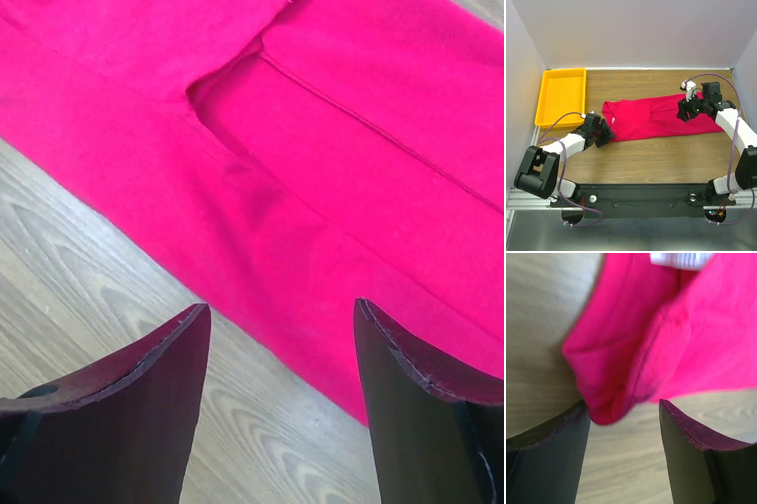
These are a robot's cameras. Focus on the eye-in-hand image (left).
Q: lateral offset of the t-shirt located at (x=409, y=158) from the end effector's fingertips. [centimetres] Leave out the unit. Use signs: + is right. 8.0
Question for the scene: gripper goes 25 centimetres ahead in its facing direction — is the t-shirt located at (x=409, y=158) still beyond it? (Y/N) N
